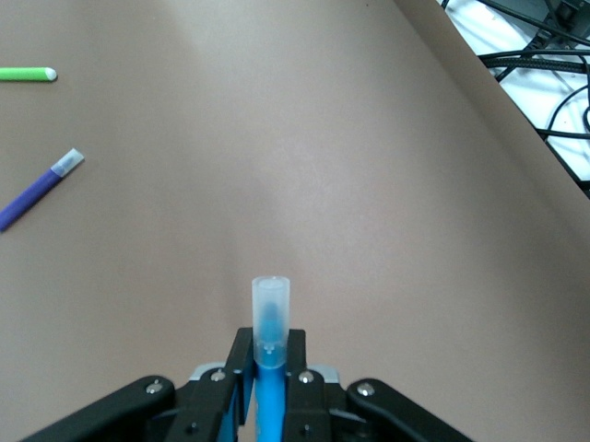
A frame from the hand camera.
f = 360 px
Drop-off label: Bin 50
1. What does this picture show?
A black robotic gripper holds a light blue marker with a clear cap above a plain brownish surface, with a purple marker and a green one lying to the left and black cables in the top right corner.
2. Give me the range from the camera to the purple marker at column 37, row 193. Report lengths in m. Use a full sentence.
From the lens, the purple marker at column 37, row 193 is about 0.418 meters away.
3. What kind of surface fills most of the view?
It is a plain, smooth brownish-tan surface.
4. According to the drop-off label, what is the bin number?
Bin 50
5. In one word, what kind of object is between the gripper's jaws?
Marker
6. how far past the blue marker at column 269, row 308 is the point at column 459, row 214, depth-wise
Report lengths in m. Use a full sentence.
Along the optical axis, the point at column 459, row 214 is offset behind the blue marker at column 269, row 308 by 0.201 meters.
